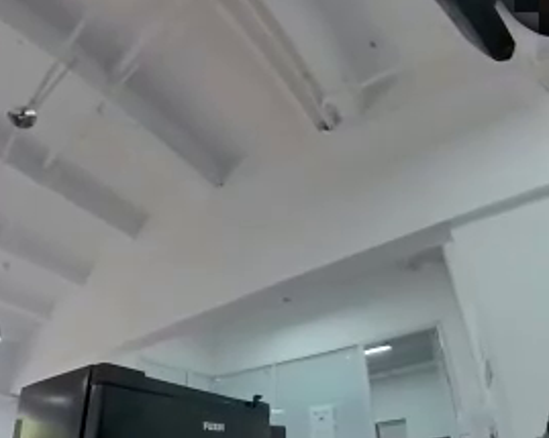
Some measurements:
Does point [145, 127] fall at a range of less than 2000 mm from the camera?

No

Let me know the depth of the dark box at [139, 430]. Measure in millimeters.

331 mm or so.

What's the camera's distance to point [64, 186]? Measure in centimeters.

That's 326.8 cm.

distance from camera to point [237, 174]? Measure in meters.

About 3.146 m from the camera.

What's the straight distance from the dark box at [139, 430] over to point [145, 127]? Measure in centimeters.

approx 275.4 cm

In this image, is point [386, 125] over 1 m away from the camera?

Yes

